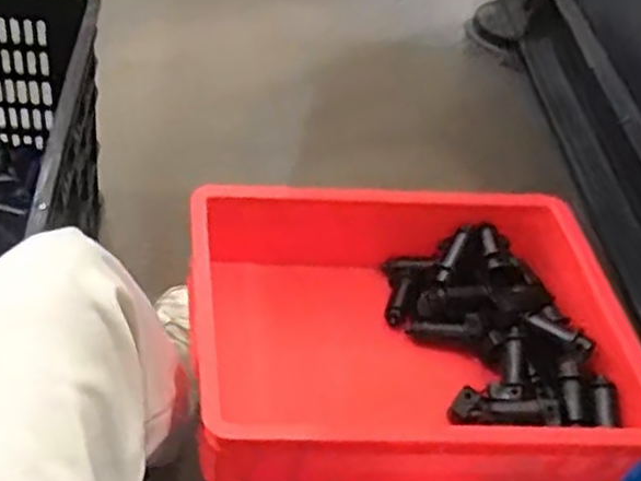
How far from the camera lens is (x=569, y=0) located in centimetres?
142.5

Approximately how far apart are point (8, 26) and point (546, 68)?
92.3 centimetres

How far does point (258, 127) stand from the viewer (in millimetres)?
1394

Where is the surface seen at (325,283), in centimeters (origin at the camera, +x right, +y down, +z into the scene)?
(0.2, 4.2, 76.3)

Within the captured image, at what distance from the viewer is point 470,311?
0.73 metres

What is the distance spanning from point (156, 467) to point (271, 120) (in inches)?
29.02

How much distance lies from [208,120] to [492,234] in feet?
2.33

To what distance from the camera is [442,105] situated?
1.48m

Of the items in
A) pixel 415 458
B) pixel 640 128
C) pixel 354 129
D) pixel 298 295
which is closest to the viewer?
pixel 415 458

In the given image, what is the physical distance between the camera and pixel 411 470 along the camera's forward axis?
0.59 metres

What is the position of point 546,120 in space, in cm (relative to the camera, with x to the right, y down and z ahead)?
(36.3, -19.3, 145.7)

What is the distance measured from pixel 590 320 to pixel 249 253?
291 millimetres

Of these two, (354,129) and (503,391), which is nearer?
(503,391)

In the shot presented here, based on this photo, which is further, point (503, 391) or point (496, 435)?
point (503, 391)

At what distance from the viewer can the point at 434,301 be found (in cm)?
73.3

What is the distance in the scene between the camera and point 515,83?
58.85 inches

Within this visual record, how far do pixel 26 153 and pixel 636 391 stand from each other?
0.78 m

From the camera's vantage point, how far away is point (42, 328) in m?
0.43

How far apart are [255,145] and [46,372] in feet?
3.19

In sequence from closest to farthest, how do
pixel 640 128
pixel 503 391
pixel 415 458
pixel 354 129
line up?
pixel 415 458 → pixel 503 391 → pixel 640 128 → pixel 354 129

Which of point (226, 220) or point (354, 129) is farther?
point (354, 129)

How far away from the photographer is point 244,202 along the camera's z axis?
71.8cm

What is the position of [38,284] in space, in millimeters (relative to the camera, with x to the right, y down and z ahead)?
(-161, 25, 439)
